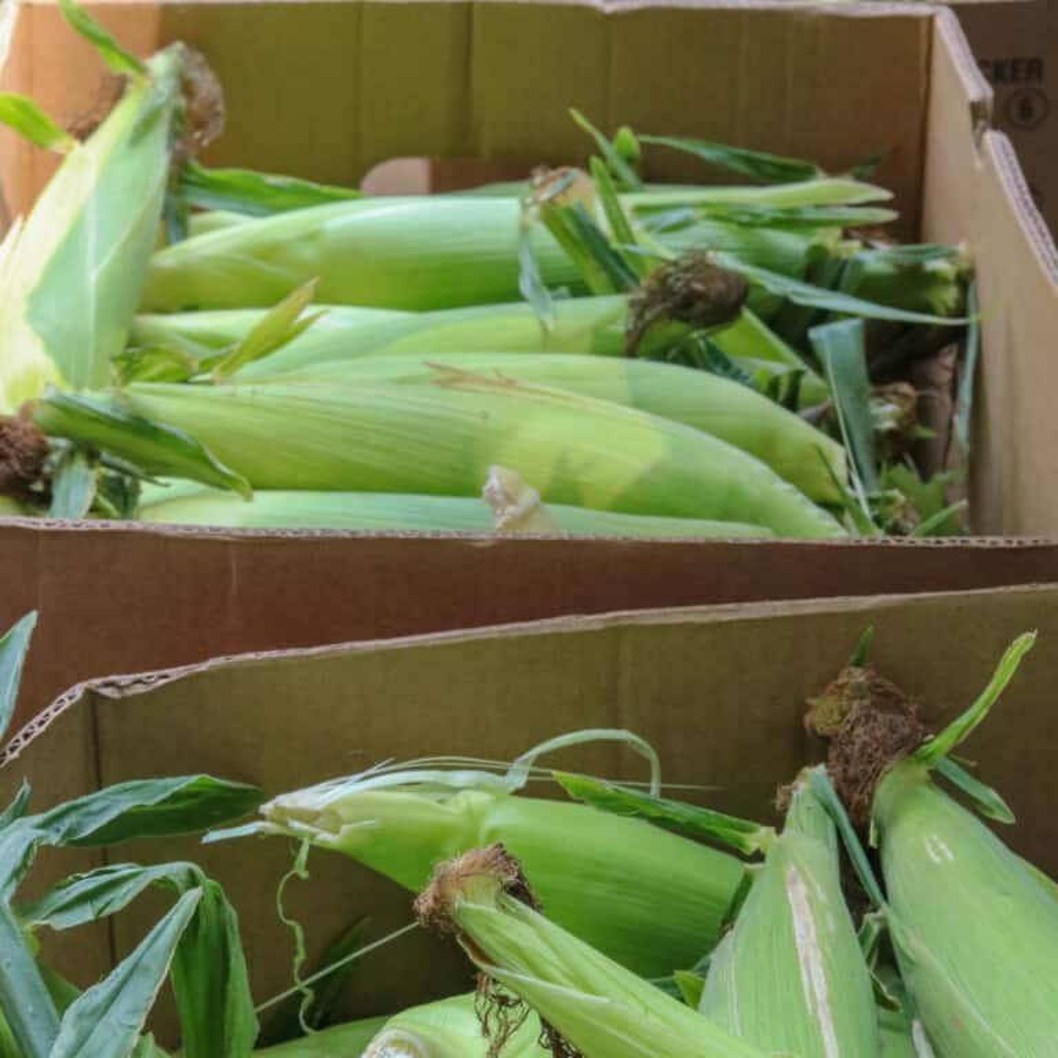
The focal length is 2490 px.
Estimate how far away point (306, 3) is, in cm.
103.1
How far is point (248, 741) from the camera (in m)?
0.652
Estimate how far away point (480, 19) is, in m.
1.039
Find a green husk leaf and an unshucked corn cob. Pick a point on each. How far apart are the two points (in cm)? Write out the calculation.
Green husk leaf: at (132, 438), depth ≈ 78.4 cm
Unshucked corn cob: at (471, 445), depth ≈ 81.4 cm
Difference in the image plane ≈ 10.6 cm
Depth difference = 81.4 − 78.4 = 3.0 cm
Straight-line distance = √(difference in the image plane² + depth difference²) = √(10.6² + 3.0²) = 11.0 cm
